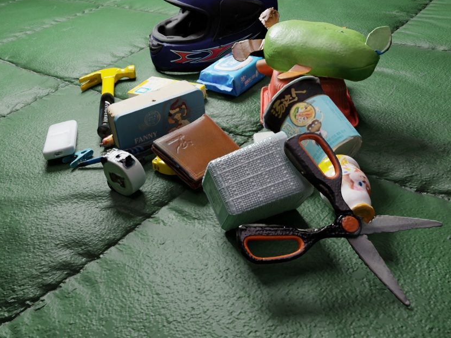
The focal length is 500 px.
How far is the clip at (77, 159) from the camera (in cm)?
86.3
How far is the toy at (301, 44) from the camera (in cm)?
84.5
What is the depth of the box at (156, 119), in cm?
87.2
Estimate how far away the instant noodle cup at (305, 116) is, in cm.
74.0
